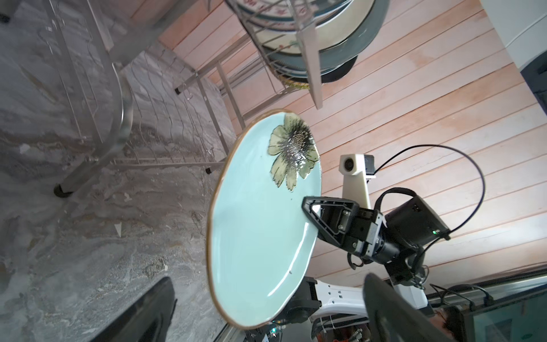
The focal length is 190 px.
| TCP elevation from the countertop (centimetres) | 24.2 |
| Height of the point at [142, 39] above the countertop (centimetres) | 18.5 |
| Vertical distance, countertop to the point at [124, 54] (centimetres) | 16.3 |
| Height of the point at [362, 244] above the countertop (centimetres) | 28.8 |
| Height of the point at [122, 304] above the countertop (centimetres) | 0.0 |
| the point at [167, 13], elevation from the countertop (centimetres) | 21.8 |
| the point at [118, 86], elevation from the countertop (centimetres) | 14.3 |
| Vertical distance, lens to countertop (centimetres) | 29.0 |
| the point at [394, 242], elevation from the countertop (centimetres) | 33.4 |
